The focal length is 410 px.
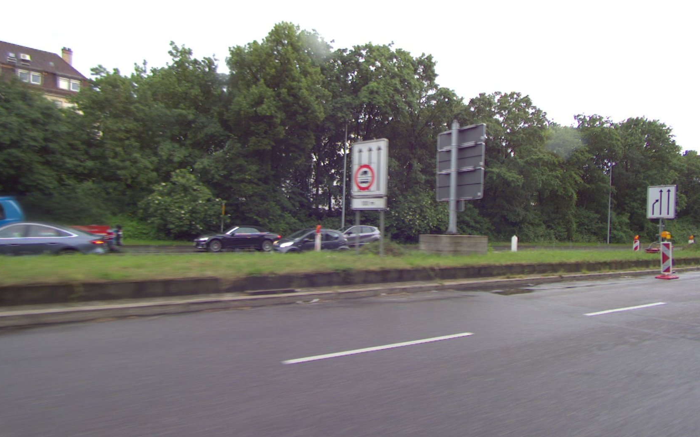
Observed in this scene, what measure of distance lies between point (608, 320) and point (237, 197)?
83.6 ft

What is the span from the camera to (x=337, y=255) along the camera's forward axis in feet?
38.6

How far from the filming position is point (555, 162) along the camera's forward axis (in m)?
48.1

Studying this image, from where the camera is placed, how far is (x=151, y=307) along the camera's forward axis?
23.4 ft

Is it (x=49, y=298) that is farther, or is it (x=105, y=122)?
(x=105, y=122)

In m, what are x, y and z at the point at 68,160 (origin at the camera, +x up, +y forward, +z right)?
(3.53, 26.19, -17.79)

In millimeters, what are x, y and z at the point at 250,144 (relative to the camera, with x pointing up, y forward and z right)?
(4830, 28266, -6800)

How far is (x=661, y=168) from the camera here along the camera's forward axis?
198ft

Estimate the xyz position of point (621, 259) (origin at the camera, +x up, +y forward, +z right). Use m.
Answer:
(-1.55, 16.30, 10.74)

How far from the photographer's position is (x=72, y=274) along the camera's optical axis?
754 centimetres

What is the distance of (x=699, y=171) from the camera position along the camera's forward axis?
65667 mm

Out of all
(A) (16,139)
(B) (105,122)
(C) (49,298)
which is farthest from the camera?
(B) (105,122)

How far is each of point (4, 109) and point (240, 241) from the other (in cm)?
1599

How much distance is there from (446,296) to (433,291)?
39.5 inches

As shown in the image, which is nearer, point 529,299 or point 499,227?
point 529,299

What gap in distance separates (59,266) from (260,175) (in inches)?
844

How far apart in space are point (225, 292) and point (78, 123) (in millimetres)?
27133

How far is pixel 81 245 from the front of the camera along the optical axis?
1326cm

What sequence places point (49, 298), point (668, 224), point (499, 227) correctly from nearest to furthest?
point (49, 298), point (499, 227), point (668, 224)

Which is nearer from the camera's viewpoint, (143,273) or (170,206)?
(143,273)

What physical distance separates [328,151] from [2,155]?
87.2 feet

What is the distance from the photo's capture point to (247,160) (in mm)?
29906

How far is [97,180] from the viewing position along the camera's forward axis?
2879 cm
